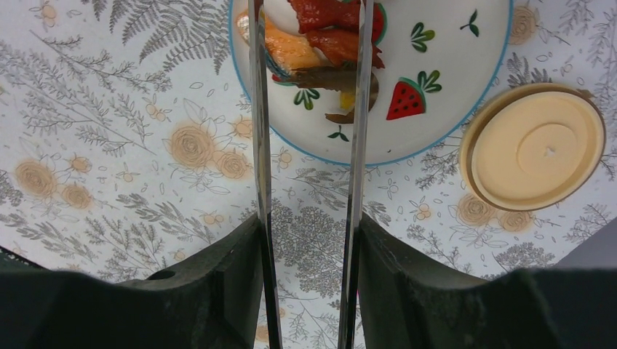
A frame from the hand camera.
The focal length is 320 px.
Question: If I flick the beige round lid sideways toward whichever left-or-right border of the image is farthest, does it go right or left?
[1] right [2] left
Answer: 2

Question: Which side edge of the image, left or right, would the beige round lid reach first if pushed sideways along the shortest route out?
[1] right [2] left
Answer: 1

